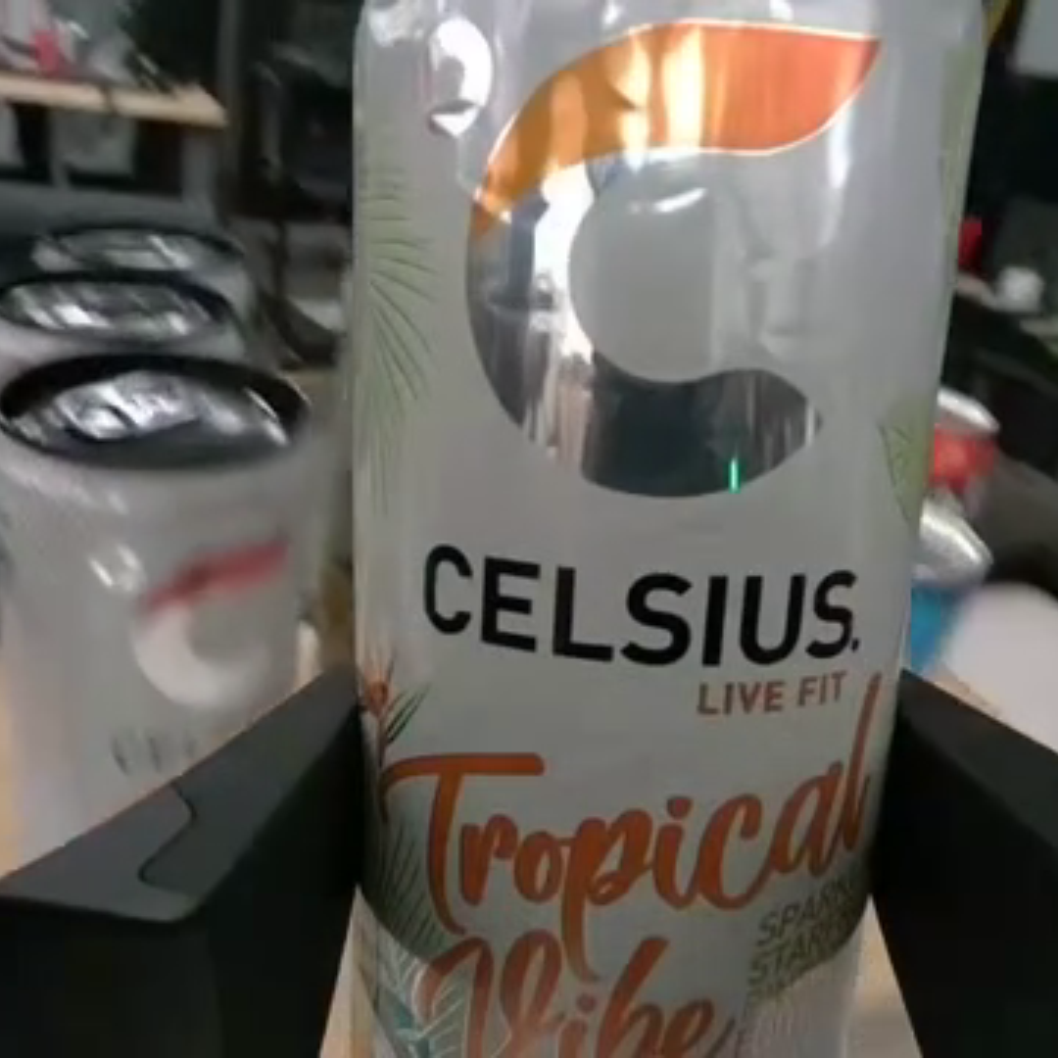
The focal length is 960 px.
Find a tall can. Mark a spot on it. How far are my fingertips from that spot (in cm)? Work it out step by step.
Where the fingertips would meet: pixel (584, 705), depth ≈ 11.0 cm
Tall can: pixel (650, 530), depth ≈ 6.5 cm
Forward = object depth - fingertip depth = 6.5 - 11.0 = -4.5 cm
Right of the fingertips ≈ 0.0 cm
Down from the fingertips ≈ -2.0 cm
Total distance = √(forward² + right² + down²) = √((-4.5)² + 0.0² + (-2.0)²) = 4.9 cm
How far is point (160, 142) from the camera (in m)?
2.964
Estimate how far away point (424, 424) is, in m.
0.069
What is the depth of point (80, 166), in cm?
302.4
